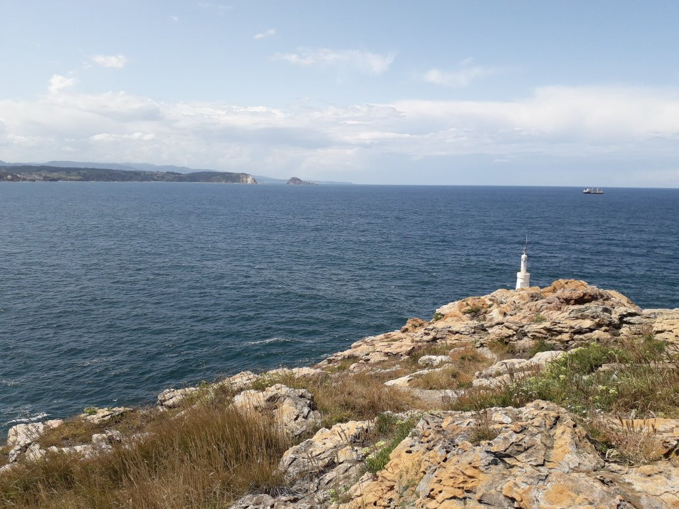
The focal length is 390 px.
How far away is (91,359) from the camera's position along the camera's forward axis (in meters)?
26.4

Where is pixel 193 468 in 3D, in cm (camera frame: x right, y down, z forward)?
(-203, 297, 544)

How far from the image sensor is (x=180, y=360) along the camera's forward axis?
2648cm

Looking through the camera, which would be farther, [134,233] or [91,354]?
[134,233]

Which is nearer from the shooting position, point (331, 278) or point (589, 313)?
point (589, 313)

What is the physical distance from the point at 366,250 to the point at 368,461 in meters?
56.6

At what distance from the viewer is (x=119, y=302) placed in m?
36.3

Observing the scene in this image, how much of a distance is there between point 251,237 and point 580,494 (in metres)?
70.5

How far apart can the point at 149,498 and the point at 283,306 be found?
3209cm

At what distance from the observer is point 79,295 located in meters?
37.2

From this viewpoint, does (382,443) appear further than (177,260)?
No

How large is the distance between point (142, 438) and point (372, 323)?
2795cm

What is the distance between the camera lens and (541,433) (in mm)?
4656

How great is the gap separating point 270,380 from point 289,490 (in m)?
5.11

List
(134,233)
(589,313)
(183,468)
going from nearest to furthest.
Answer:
(183,468), (589,313), (134,233)

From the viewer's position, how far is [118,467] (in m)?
5.87

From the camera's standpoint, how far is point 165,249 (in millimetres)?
58500

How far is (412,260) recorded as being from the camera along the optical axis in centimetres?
5581

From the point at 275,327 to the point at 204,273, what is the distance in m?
17.9

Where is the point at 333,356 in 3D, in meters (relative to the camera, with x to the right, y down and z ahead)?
(-0.37, 6.12, 23.47)

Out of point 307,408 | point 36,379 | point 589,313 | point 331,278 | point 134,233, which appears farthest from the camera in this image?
point 134,233

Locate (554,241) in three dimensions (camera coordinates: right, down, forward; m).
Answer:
(38.05, -2.27, 69.31)

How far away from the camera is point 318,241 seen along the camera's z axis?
68.9m
